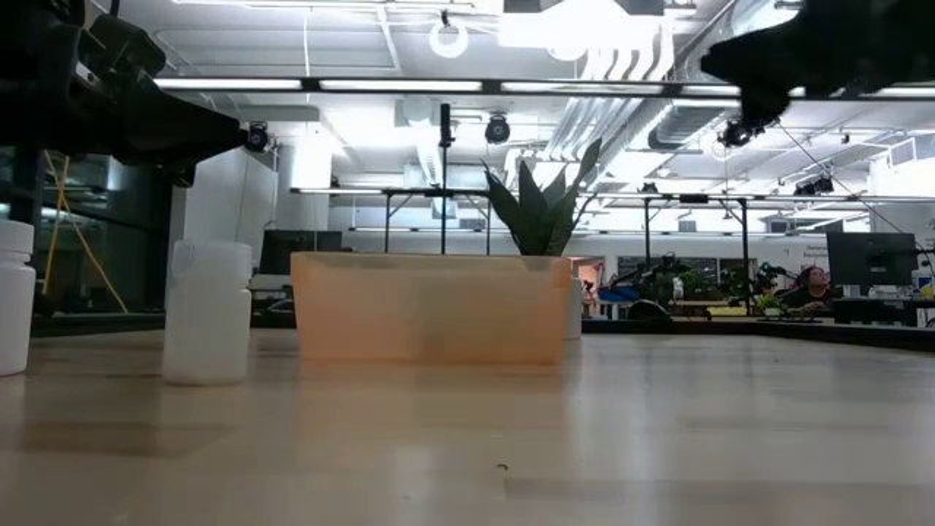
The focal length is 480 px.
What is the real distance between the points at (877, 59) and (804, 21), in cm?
6.2
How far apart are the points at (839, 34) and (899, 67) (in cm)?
6.9
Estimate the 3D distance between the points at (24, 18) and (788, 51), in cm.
58.9
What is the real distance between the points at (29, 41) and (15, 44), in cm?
1.0
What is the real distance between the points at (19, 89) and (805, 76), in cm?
59.3
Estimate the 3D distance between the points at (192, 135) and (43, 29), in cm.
15.4
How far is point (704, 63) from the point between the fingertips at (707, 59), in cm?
0.6
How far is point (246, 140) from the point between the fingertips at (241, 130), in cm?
1.4
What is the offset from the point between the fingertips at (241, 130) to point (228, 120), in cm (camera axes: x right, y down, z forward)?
-0.2, -0.3, -1.8
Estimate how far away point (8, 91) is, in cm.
36.6
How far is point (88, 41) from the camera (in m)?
0.325
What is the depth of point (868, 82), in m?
0.367
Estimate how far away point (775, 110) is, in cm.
42.3
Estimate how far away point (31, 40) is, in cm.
38.1
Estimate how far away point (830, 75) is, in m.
0.375
